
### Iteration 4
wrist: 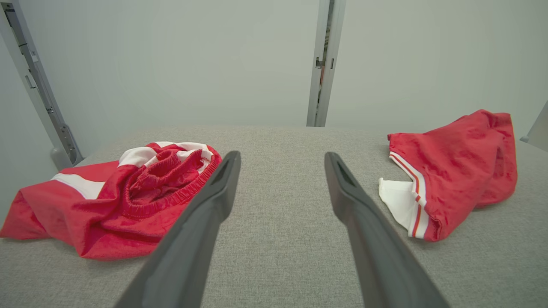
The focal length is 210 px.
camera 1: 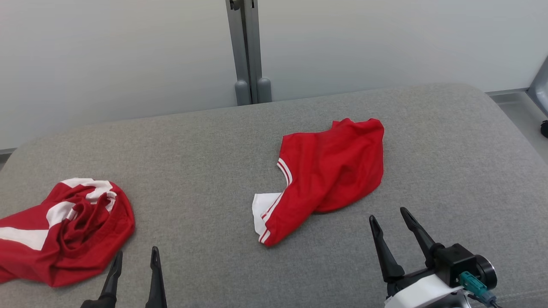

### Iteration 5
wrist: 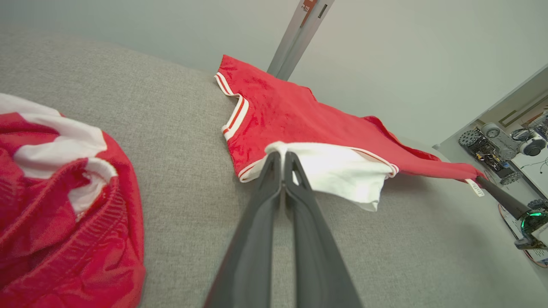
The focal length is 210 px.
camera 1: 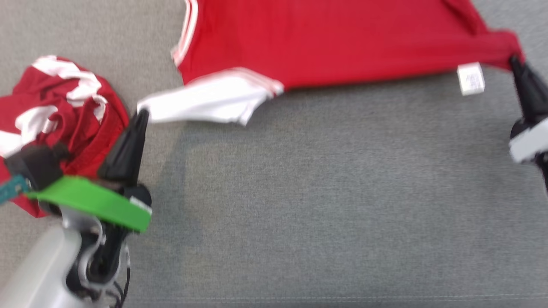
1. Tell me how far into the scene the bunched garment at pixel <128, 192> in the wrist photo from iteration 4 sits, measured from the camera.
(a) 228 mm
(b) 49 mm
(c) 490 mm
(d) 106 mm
(a) 228 mm
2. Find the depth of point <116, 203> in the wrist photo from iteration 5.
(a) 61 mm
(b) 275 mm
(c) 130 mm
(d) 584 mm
(c) 130 mm
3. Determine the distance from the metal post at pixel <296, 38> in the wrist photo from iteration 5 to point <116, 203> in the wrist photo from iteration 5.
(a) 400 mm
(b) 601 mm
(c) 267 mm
(b) 601 mm
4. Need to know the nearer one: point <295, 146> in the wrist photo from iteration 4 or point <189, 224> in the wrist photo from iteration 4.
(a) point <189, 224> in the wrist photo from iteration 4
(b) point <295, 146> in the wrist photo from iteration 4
(a) point <189, 224> in the wrist photo from iteration 4
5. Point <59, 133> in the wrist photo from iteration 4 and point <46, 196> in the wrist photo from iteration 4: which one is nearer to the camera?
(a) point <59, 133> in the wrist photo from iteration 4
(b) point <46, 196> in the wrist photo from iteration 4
(b) point <46, 196> in the wrist photo from iteration 4
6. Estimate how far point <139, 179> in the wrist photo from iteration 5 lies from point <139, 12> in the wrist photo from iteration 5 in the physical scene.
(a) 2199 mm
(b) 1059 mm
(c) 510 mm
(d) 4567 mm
(c) 510 mm
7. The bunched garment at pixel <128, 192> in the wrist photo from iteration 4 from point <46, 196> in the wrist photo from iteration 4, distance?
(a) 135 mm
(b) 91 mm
(b) 91 mm
